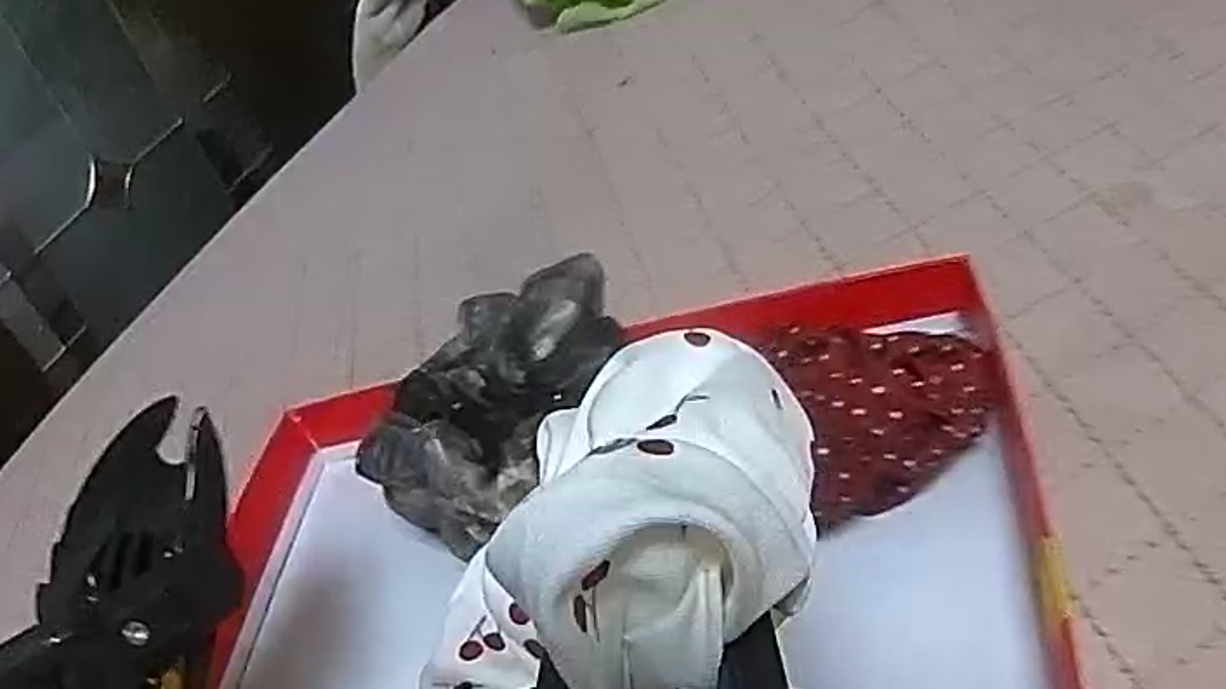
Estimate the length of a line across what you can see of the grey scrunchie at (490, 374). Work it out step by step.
Real size ≈ 10.1 cm
Edges: (405, 520), (589, 255)
Size in the image = √((589 − 405)² + (520 − 255)²) = 323 px
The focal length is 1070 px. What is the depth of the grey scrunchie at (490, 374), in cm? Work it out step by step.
Depth = focal length × real size ÷ size in the image = 1070 × 10.1 ÷ 323 = 33.5 cm
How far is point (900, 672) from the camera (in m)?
0.254
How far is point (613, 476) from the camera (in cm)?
11.2
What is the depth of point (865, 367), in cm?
30.7
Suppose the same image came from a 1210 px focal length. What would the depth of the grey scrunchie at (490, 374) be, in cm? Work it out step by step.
Depth = focal length × real size ÷ size in the image = 1210 × 10.1 ÷ 323 = 37.8 cm
